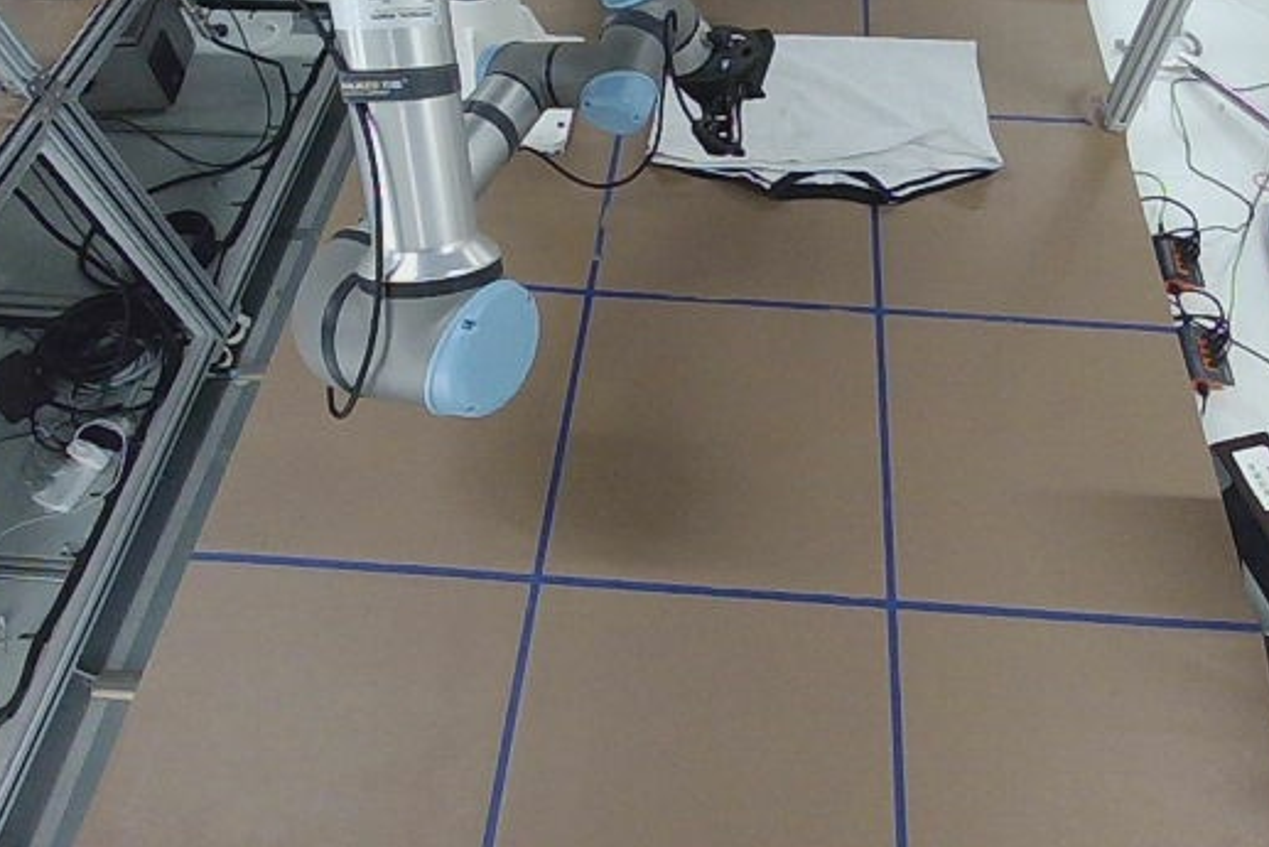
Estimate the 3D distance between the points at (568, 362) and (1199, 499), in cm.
79.3
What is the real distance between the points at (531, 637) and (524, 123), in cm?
56.0
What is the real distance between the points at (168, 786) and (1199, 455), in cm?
120.3
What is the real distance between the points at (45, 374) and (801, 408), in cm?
177.6
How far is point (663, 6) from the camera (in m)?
0.999
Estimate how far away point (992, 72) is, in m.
1.523
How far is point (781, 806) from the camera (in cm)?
89.1
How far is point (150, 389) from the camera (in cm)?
199.1
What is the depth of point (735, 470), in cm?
110.0
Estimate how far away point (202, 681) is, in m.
0.961
